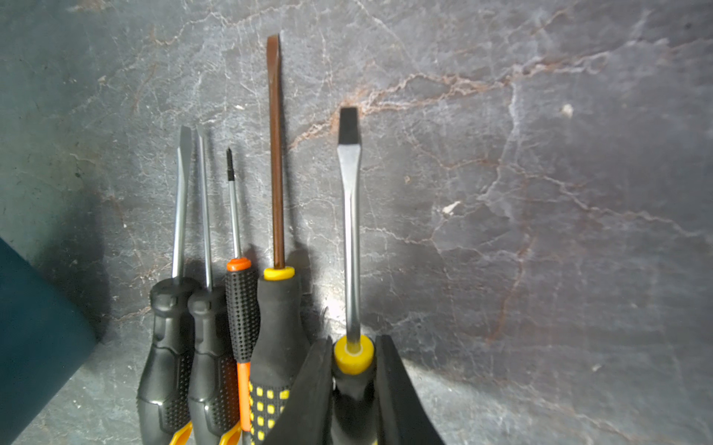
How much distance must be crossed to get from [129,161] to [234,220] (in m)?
0.08

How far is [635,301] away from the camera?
0.08 meters

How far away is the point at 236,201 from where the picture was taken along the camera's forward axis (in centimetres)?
12.6

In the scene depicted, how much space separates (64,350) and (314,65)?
0.20m

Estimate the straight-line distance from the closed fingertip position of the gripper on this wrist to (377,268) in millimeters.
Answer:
34

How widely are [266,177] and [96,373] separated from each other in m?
0.19

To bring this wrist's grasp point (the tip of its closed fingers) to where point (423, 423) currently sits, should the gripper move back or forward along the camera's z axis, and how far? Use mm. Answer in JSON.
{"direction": "back", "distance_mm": 36}

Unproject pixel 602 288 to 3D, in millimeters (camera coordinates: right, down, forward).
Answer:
(87, 24, 87)

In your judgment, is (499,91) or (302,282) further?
(302,282)

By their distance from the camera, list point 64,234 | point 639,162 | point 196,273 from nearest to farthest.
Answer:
point 639,162 < point 196,273 < point 64,234

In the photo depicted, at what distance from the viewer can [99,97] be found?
0.486 feet

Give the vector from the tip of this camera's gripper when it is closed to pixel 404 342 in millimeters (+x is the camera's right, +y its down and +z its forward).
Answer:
(22, 1, 13)

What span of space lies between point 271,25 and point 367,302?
0.407 feet

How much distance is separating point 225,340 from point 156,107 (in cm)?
12.2

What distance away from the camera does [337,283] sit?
0.377ft

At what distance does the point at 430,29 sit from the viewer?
9.4 cm

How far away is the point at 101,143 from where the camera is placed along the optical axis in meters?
0.15

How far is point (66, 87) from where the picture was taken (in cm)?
15.6

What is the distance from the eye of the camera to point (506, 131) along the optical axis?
0.09 m

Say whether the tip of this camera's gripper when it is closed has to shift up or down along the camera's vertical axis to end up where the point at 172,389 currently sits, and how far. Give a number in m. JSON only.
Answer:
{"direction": "down", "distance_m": 0.029}

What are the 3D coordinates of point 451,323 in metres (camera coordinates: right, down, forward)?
(0.041, 0.041, 0.102)

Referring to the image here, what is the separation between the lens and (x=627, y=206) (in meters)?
0.08

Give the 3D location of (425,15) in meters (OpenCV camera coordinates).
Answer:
(0.028, -0.071, 0.095)

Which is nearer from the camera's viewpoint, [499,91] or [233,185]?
[499,91]

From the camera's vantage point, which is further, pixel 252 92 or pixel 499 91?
pixel 252 92

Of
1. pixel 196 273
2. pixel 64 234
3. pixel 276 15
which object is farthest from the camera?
pixel 64 234

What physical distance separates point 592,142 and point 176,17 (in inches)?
7.48
